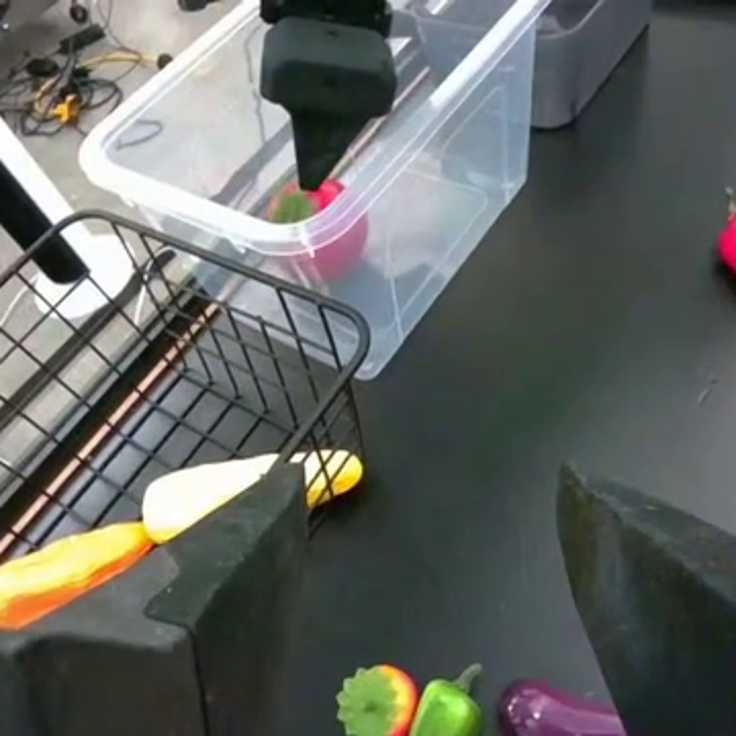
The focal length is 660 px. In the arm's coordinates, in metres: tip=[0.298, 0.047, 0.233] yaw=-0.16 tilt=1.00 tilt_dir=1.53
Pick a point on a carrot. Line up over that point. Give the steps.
Carrot: at (41, 577)
Where the gripper would land: (496, 723)
Offset right in the picture ≈ -0.232 m
Offset up in the picture ≈ 0.072 m
Picture right, in the arm's axes = (cos(yaw), sin(yaw)) = (cos(-0.16), sin(-0.16)) = (0.987, -0.159)
Picture up, in the arm's axes = (-sin(yaw), cos(yaw)) = (0.159, 0.987)
Move = offset right × picture right + offset up × picture up = -0.232 × (0.987, -0.159) + 0.072 × (0.159, 0.987) = (-0.218, 0.108) m
Target = tip + move = (0.298, 0.047) + (-0.218, 0.108) = (0.080, 0.155) m
Distance to move = √((-0.218)² + 0.108²) = 0.243 m
Already lined up (within 0.02 m)? 0.243 ≥ 0.02, so no
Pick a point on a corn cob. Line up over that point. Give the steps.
Corn cob: at (197, 491)
Where the gripper would land: (496, 723)
Offset right in the picture ≈ -0.146 m
Offset up in the picture ≈ 0.111 m
Picture right, in the arm's axes = (cos(yaw), sin(yaw)) = (cos(-0.16), sin(-0.16)) = (0.987, -0.159)
Picture up, in the arm's axes = (-sin(yaw), cos(yaw)) = (0.159, 0.987)
Move = offset right × picture right + offset up × picture up = -0.146 × (0.987, -0.159) + 0.111 × (0.159, 0.987) = (-0.126, 0.133) m
Target = tip + move = (0.298, 0.047) + (-0.126, 0.133) = (0.172, 0.180) m
Distance to move = √((-0.126)² + 0.133²) = 0.183 m
Already lined up (within 0.02 m)? 0.183 ≥ 0.02, so no
